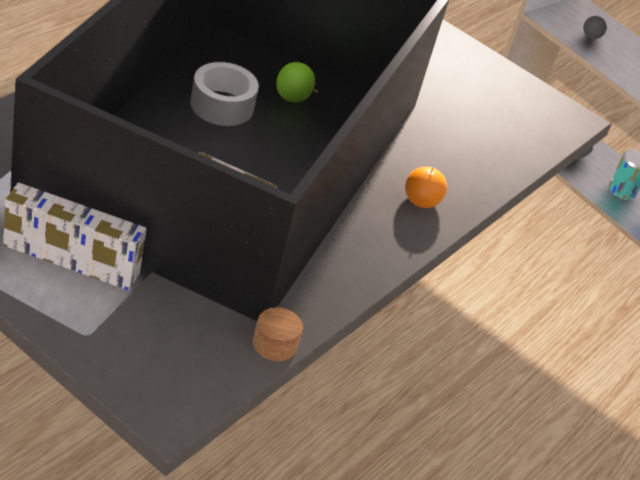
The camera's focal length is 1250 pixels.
Is the gap between the camera and the box at (73, 236) smaller than 9 feet?
1. No 2. Yes
2

How do the spot at pixel (500, 69) and the spot at pixel (64, 221) compare, which is closer to the camera?
1. the spot at pixel (500, 69) 2. the spot at pixel (64, 221)
2

Is the distance from the camera to the cylinder at (277, 334) smaller than the distance from the camera to the spot at pixel (416, 106)?
1. No 2. Yes
2

Less than 7 feet from the camera: is that where the spot at pixel (6, 216) is?
1. No 2. Yes
2

which of the spot at pixel (490, 239) and the spot at pixel (42, 308) does the camera see from farther away
1. the spot at pixel (42, 308) 2. the spot at pixel (490, 239)
2

How long would a straight line from the box at (73, 236) to the cylinder at (277, 334) be?
1. 1.0 feet 2. 1.4 feet
1

The spot at pixel (207, 290) — depth?
1. 5.5 feet 2. 10.3 feet
1

Could you work out the distance between the spot at pixel (42, 308) and the spot at pixel (416, 106)?
1. 7.6 feet 2. 4.4 feet 3. 2.6 feet
3

